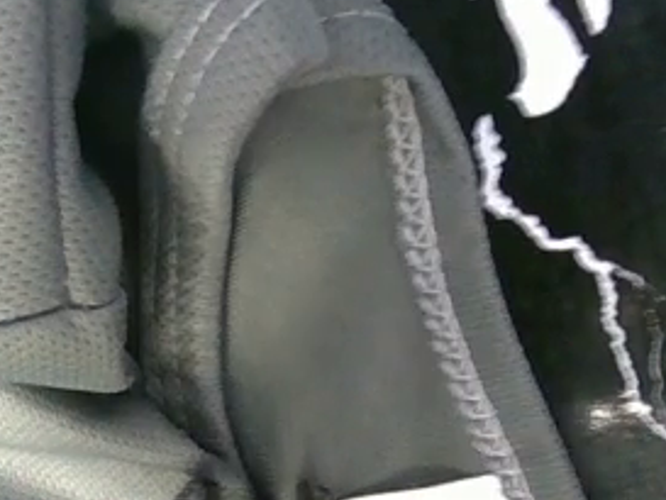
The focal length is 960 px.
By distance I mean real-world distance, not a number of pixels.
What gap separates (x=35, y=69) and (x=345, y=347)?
0.172ft

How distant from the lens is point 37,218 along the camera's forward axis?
0.378ft

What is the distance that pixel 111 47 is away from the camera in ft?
0.391

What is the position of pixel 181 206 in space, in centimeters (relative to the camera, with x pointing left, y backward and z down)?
(1.9, -12.1, -0.5)

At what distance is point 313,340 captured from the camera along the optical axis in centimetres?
12.9

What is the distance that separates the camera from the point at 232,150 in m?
0.118

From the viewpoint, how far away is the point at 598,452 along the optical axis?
0.452 feet

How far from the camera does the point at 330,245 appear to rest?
0.408 feet

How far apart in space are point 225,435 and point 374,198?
0.133 feet

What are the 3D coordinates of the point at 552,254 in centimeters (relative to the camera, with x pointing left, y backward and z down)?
(-2.8, -12.7, 0.1)

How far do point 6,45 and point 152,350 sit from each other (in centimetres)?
4.4

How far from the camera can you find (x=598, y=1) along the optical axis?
0.114m

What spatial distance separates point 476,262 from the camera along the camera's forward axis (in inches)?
4.89

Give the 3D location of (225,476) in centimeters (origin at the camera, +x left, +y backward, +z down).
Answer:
(1.6, -13.6, 3.3)

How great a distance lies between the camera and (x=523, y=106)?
0.120m

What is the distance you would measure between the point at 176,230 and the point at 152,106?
0.016 meters

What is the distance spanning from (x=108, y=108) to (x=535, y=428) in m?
0.070
